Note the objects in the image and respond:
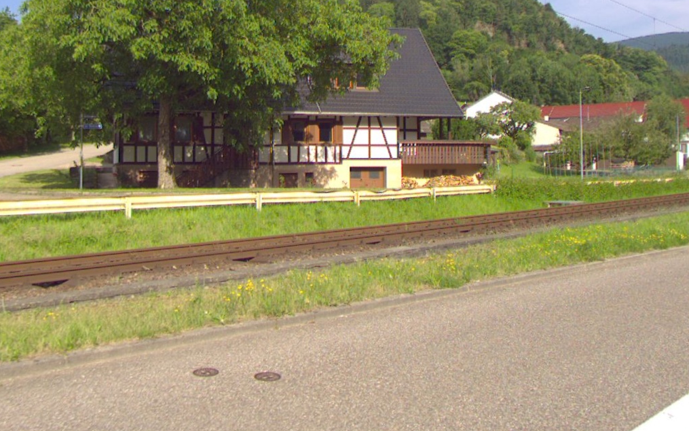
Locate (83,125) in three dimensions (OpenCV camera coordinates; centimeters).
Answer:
(-1016, -330, 2498)

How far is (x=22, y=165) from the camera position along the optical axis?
4102cm

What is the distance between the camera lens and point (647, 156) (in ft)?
240

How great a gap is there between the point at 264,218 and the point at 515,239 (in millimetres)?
6933

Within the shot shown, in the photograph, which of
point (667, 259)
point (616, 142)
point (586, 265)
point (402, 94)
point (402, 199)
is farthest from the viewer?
point (616, 142)

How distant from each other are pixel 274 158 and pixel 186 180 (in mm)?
4931

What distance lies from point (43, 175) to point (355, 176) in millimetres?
16711

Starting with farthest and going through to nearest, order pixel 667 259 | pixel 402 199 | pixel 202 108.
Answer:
pixel 202 108, pixel 402 199, pixel 667 259

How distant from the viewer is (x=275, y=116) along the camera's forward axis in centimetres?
3348

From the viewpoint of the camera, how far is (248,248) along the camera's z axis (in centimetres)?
1054

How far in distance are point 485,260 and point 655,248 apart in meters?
4.32

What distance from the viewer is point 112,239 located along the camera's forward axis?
13473 millimetres

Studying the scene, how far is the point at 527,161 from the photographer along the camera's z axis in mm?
83297

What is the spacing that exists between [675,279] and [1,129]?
51.4 m

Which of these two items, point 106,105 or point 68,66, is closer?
point 68,66

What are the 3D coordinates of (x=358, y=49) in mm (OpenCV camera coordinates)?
(515, -5968, 25214)

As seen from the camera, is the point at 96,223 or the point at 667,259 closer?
the point at 667,259

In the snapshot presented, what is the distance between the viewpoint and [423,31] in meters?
41.5

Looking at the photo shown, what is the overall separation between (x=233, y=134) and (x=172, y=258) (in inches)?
986

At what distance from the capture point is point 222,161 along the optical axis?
3241 centimetres

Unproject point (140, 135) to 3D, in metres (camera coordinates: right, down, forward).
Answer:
(-10.11, -3.78, 32.27)

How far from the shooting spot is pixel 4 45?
2422cm

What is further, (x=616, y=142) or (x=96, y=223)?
(x=616, y=142)
